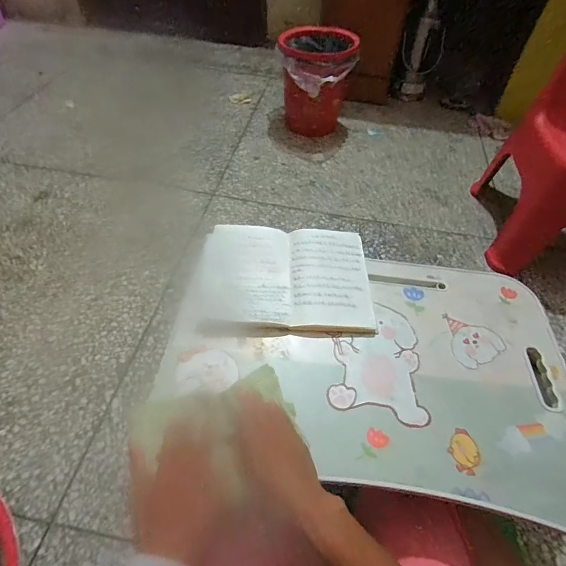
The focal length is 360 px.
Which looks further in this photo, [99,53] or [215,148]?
[99,53]

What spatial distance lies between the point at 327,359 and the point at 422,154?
3.290 ft

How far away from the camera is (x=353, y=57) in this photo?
1076mm

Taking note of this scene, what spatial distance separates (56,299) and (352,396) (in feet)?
2.35

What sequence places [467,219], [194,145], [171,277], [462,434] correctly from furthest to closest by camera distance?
1. [194,145]
2. [467,219]
3. [171,277]
4. [462,434]

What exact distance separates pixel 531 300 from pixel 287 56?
0.96 m

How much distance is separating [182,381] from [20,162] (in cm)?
104.2

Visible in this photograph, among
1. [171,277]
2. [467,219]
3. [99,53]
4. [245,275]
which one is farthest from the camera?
[99,53]

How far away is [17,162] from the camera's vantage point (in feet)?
3.66

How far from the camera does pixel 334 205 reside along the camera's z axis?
1.09 m

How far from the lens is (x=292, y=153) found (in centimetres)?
123.5

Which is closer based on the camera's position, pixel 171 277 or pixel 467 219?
pixel 171 277

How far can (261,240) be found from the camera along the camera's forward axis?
0.65 metres

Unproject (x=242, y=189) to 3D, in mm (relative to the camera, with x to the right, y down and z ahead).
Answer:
(-123, -287, 1122)

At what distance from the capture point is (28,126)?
4.066 feet

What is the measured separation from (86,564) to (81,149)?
1.13 metres

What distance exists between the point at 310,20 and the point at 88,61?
0.90 metres

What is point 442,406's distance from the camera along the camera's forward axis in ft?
1.62

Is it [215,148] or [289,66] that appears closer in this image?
[289,66]

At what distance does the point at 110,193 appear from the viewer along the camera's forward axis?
1057 millimetres

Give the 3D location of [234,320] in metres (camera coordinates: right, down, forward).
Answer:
(-0.074, 0.057, 0.561)

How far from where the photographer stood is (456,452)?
18.12 inches

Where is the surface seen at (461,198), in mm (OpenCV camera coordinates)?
(546, -259, 1118)
